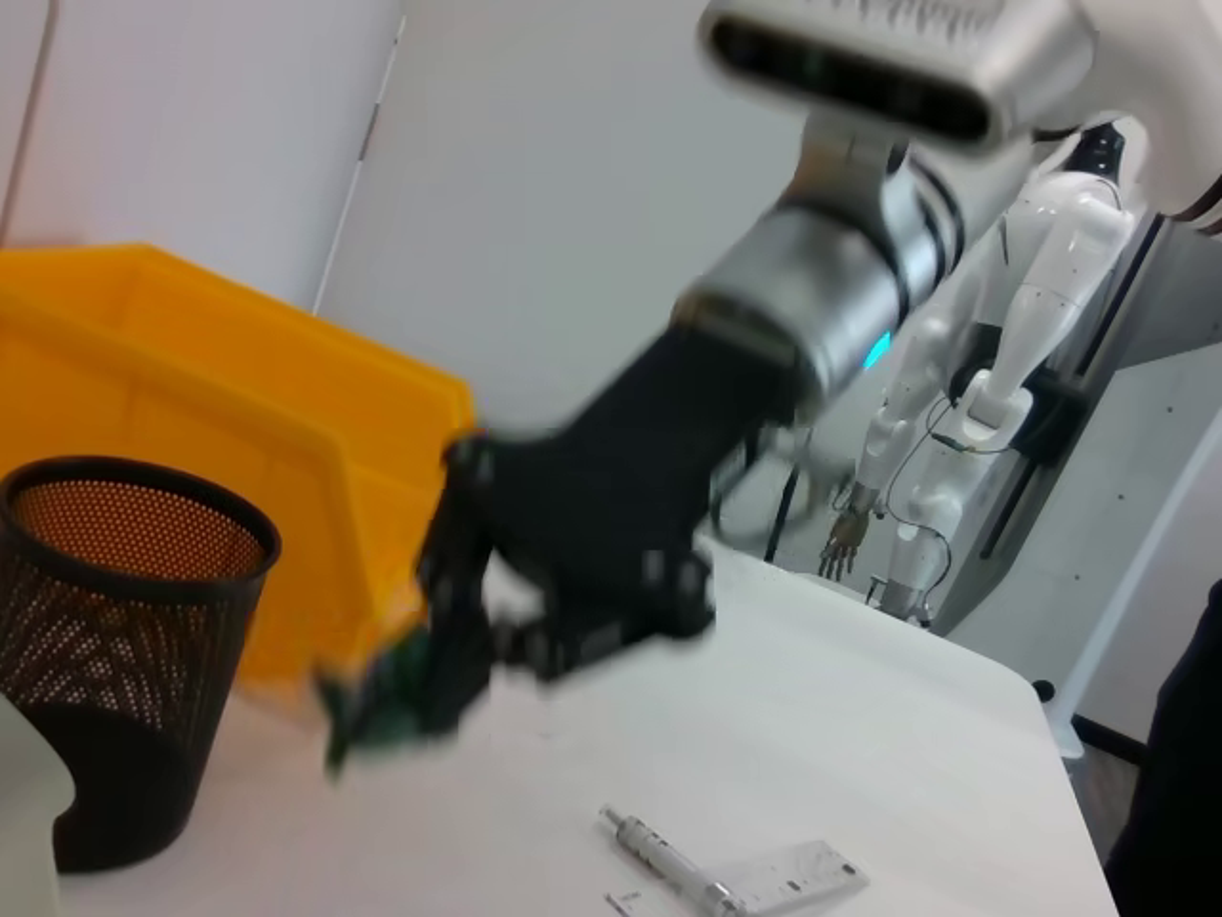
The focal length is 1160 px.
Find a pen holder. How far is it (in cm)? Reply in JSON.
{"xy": [125, 652], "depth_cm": 33.5}
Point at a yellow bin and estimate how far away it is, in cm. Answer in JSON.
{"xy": [231, 440], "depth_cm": 44.9}
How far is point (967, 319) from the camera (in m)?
2.191
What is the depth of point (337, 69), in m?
0.800
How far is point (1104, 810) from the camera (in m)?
2.631
